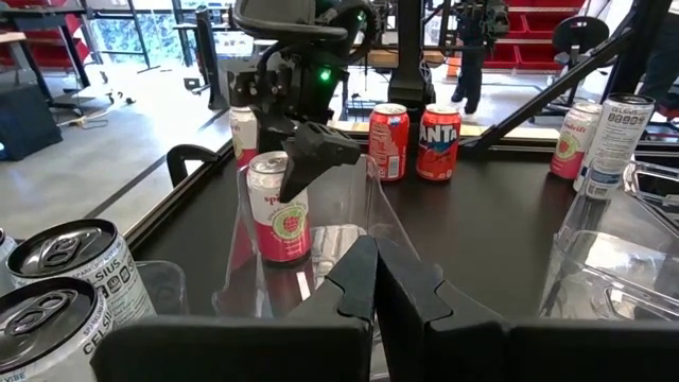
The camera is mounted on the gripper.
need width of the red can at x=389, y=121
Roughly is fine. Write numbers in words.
Six centimetres
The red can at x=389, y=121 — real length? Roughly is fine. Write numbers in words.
Thirteen centimetres
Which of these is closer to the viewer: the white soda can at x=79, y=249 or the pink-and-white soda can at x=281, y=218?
The white soda can
